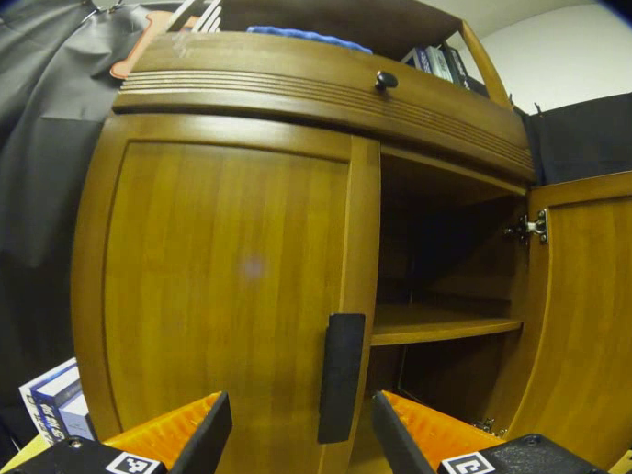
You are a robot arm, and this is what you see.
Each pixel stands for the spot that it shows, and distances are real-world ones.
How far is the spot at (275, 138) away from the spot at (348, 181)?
Estimated: 0.080 m.
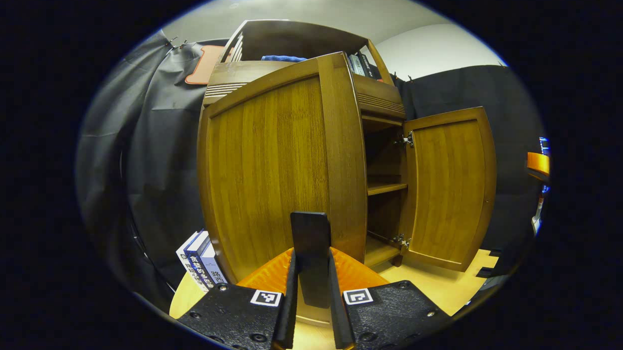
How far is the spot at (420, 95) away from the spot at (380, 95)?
Estimated: 0.259 m.
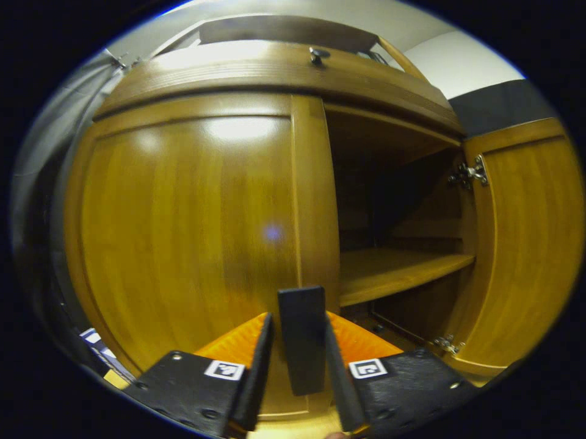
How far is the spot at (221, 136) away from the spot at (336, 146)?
Estimated: 0.200 m.
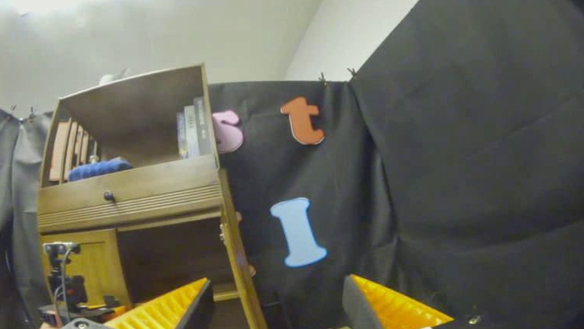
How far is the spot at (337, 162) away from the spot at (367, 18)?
Estimated: 1.064 m.
